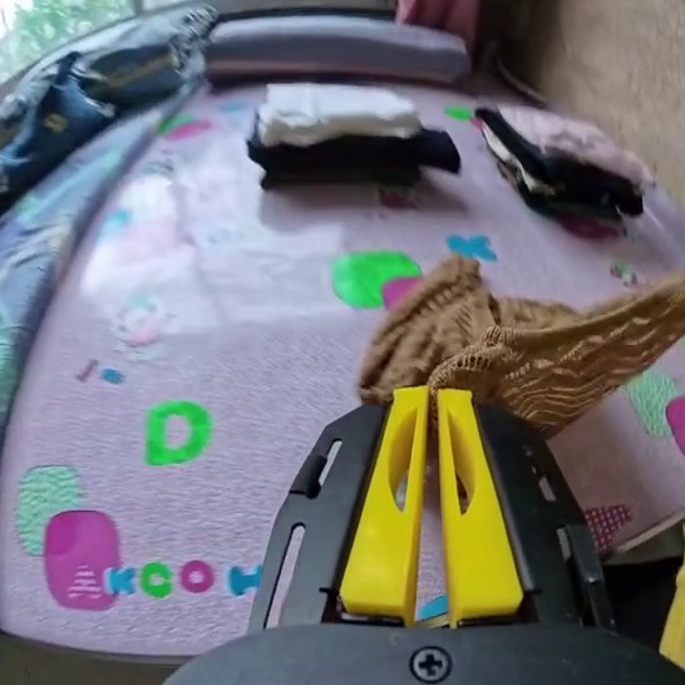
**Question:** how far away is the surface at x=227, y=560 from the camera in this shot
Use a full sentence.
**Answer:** Seen from the camera, the surface at x=227, y=560 lies at a depth of 34.4 cm.

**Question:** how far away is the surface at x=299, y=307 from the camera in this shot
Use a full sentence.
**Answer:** Seen from the camera, the surface at x=299, y=307 lies at a depth of 54.0 cm.

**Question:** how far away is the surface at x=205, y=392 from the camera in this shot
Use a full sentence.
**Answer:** Seen from the camera, the surface at x=205, y=392 lies at a depth of 46.6 cm.

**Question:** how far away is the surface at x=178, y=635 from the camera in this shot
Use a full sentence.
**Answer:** Seen from the camera, the surface at x=178, y=635 lies at a depth of 29.3 cm.

